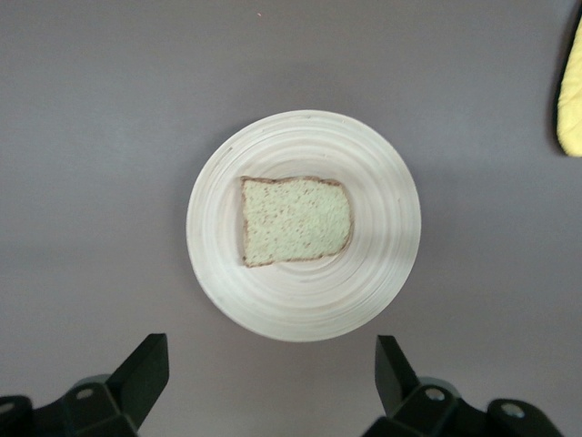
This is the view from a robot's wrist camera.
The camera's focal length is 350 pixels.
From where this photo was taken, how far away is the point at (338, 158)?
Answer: 458 millimeters
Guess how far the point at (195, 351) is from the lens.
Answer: 507 millimeters
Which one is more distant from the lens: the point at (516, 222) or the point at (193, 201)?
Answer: the point at (516, 222)
